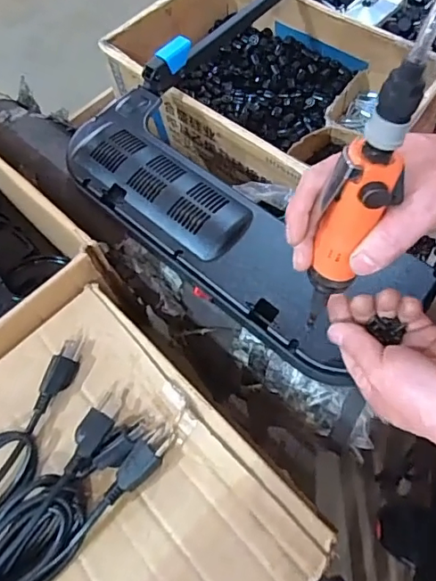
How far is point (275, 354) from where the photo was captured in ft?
1.890

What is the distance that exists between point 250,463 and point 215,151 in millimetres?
479

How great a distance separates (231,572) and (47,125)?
24.10 inches

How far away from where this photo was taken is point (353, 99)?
35.07 inches

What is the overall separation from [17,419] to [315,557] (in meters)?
0.285

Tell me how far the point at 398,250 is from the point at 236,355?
28.5 cm

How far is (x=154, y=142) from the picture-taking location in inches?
25.52

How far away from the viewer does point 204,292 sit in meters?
0.588

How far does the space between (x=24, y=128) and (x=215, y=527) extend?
58.1 centimetres

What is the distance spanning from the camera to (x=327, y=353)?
1.729ft

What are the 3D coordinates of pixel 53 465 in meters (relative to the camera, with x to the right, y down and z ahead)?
(-0.144, 0.143, 0.521)

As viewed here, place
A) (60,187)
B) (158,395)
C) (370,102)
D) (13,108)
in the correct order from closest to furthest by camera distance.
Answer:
1. (158,395)
2. (60,187)
3. (13,108)
4. (370,102)

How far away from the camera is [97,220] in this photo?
688mm

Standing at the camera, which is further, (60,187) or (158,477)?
(60,187)

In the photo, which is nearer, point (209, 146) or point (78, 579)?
point (78, 579)

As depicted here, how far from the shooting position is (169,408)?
0.517 m

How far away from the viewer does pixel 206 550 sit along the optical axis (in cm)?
47.7

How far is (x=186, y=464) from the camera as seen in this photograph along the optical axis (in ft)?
1.656

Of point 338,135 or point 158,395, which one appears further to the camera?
point 338,135

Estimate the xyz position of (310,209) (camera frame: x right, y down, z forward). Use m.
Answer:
(0.067, -0.060, 0.363)

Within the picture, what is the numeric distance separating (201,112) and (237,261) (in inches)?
11.51

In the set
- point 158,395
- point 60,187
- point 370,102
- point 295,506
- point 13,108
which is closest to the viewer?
point 295,506

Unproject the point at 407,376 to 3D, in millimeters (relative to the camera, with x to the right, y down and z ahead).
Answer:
(145, 59, 411)
